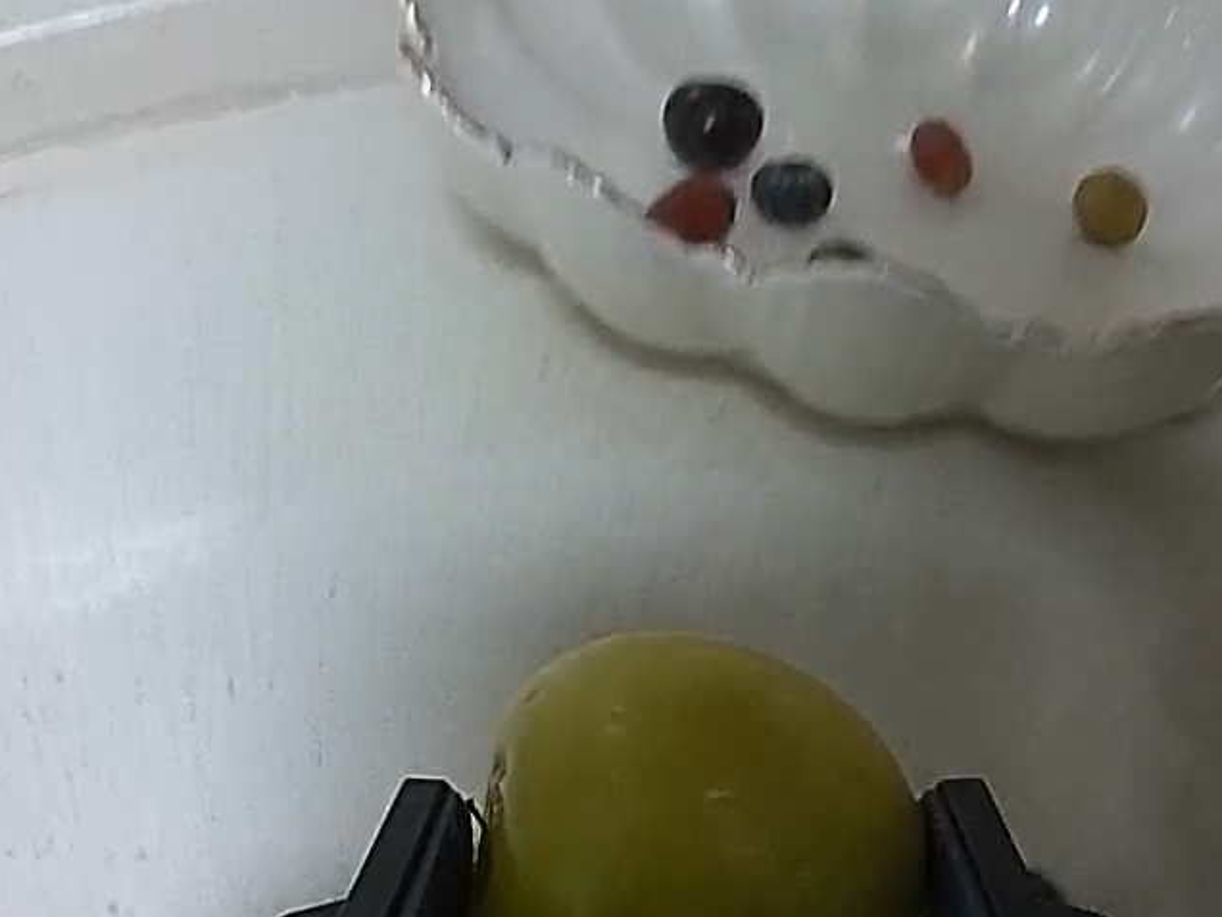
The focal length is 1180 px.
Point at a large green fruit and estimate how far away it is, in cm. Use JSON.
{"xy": [698, 860], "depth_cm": 9.7}
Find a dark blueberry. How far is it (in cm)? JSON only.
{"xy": [708, 122], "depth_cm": 32.6}
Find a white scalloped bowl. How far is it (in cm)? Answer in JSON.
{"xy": [1071, 52], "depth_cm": 37.9}
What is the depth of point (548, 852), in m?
0.100
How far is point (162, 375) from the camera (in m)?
0.272
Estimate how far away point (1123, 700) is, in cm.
22.8
